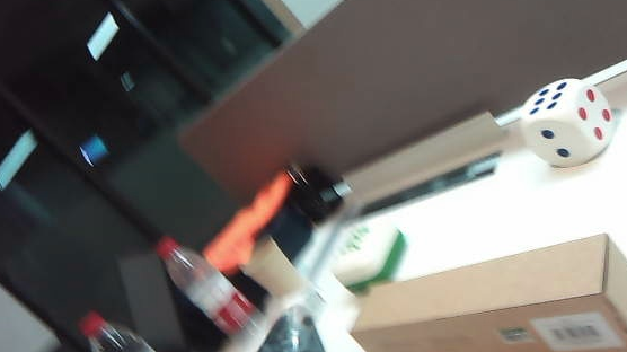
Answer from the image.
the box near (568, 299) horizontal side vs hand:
right
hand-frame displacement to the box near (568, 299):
right: 17.8 cm, down: 24.7 cm and forward: 20.7 cm
